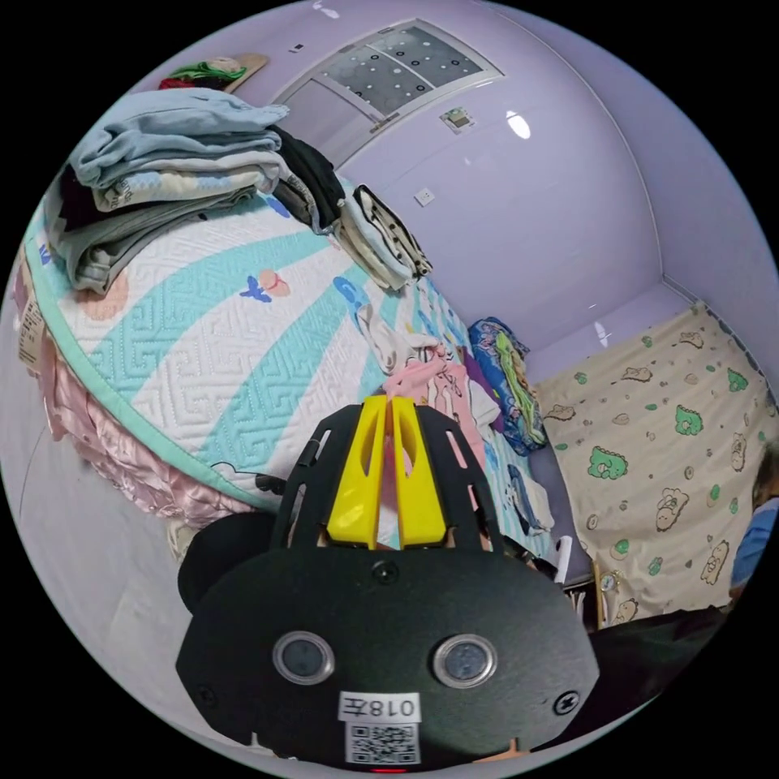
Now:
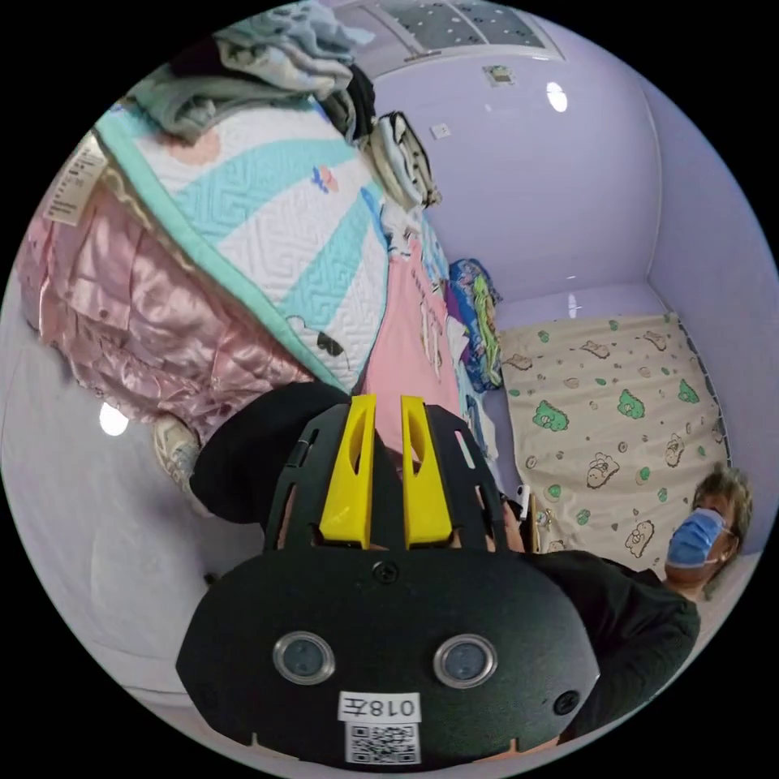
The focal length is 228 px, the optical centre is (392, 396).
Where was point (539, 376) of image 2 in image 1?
[585, 422]
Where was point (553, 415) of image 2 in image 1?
[610, 461]
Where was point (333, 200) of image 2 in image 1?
[276, 309]
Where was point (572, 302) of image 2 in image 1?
[600, 331]
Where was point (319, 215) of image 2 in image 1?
[248, 334]
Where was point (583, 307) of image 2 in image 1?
[612, 333]
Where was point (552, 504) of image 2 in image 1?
[620, 562]
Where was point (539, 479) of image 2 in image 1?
[603, 539]
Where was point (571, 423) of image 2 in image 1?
[631, 464]
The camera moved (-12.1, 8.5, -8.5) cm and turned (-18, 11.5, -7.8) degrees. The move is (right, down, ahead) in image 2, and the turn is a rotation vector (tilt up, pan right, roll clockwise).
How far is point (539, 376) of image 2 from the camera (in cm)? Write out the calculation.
Match in image 1: (585, 422)
Lens distortion: too large to triangulate
Depth ≈ 186.6 cm
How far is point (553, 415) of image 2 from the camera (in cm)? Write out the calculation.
Match in image 1: (610, 461)
Lens distortion: too large to triangulate
Depth ≈ 167.6 cm
